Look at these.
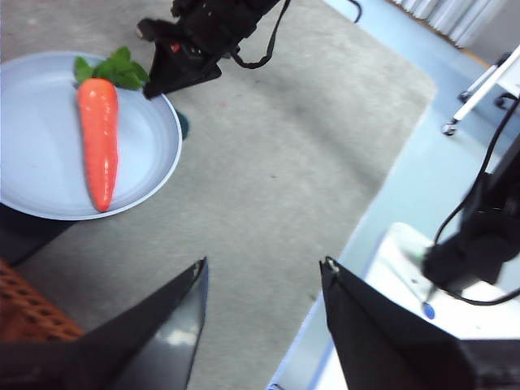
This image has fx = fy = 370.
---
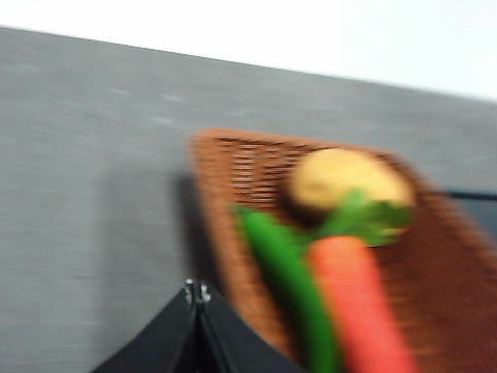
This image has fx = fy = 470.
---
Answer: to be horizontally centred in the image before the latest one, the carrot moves right.
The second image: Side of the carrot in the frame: right.
